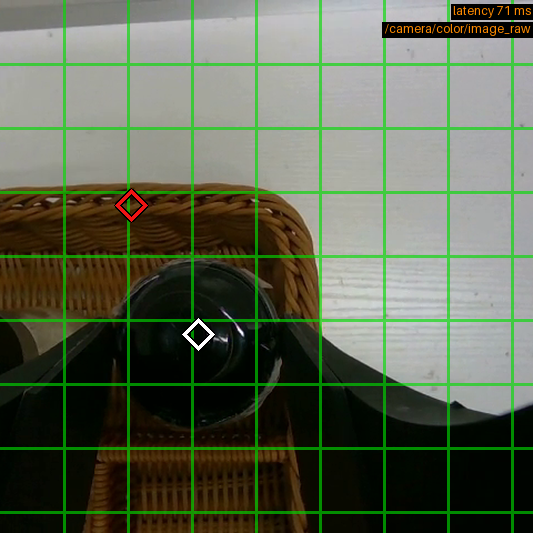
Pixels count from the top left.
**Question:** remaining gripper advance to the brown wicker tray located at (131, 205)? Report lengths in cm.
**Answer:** 8.7 cm along the approach axis.

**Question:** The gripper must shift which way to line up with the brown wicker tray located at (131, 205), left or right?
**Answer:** Left, I think.

